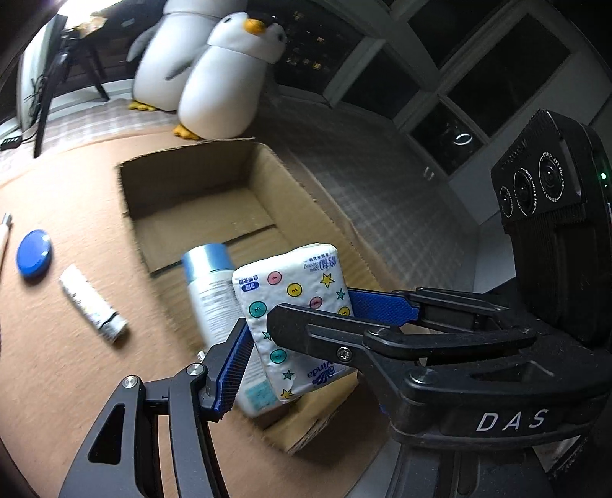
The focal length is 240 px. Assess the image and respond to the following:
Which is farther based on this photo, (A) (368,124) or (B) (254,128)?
(A) (368,124)

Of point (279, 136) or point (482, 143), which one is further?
point (482, 143)

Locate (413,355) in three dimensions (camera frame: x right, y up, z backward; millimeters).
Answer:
(34, -31, -66)

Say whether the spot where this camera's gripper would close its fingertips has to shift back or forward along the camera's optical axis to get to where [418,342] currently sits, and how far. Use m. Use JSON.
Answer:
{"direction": "back", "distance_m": 0.063}

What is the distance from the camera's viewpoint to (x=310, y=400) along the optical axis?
187 mm

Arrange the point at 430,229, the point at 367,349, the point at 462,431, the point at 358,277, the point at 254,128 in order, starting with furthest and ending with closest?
the point at 430,229 → the point at 254,128 → the point at 358,277 → the point at 367,349 → the point at 462,431

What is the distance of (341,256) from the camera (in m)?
0.257

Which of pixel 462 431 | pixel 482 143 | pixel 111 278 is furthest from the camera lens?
pixel 482 143

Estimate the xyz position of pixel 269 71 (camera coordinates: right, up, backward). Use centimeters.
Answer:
(-5.6, 28.1, -26.6)

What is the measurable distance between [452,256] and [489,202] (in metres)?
0.916

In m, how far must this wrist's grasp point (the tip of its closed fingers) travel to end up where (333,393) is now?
0.103

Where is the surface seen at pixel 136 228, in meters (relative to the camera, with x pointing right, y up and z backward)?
(-0.178, 0.033, -0.198)

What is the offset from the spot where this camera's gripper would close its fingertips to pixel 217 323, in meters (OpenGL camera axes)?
(-0.070, -0.015, -0.041)

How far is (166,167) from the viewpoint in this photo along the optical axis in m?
0.203

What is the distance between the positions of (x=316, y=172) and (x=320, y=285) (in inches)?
14.61

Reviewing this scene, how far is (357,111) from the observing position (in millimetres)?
932

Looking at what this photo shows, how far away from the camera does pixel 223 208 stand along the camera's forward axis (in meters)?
0.269

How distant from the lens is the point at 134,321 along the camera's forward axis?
16.3cm

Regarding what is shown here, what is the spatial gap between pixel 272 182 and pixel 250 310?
209 mm

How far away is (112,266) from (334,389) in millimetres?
242

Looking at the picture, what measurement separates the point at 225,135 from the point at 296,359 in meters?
0.347

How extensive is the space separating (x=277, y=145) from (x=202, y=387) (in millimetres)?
441

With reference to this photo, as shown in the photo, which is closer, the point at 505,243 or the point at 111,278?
the point at 111,278

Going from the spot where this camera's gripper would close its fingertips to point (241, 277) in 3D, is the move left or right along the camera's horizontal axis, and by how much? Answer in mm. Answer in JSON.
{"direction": "left", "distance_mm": 30}

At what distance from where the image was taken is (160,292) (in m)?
0.188

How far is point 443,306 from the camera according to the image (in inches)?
4.18

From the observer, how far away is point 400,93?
1.020m
